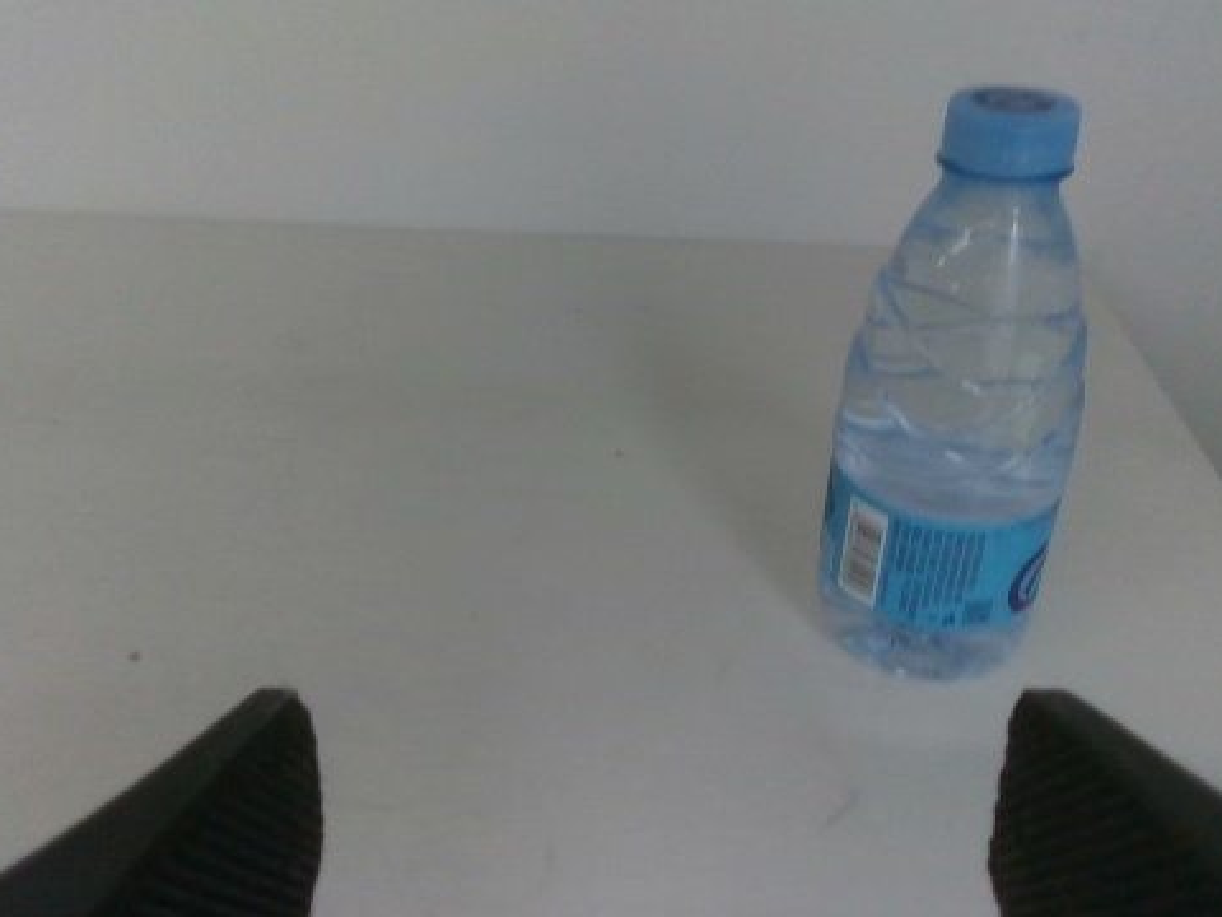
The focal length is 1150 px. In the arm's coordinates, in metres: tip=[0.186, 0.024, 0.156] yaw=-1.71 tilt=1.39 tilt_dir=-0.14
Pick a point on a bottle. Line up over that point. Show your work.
Bottle: pixel (963, 385)
Spot straight below the gripper: below the picture
Offset right in the picture ≈ 0.086 m
Offset up in the picture ≈ 0.179 m
Picture right, in the arm's axes = (cos(yaw), sin(yaw)) = (cos(-1.71), sin(-1.71)) = (-0.139, -0.990)
Picture up, in the arm's axes = (-sin(yaw), cos(yaw)) = (0.990, -0.139)
Move = offset right * picture right + offset up * picture up = 0.086 * (-0.139, -0.990) + 0.179 * (0.990, -0.139) = (0.165, -0.110) m
Target = tip + move = (0.186, 0.024) + (0.165, -0.110) = (0.351, -0.086) m
Distance to move = sqrt(0.165^2 + (-0.110)^2) = 0.198 m
Lined up already (within 0.02 m)? 0.198 >= 0.02, so no
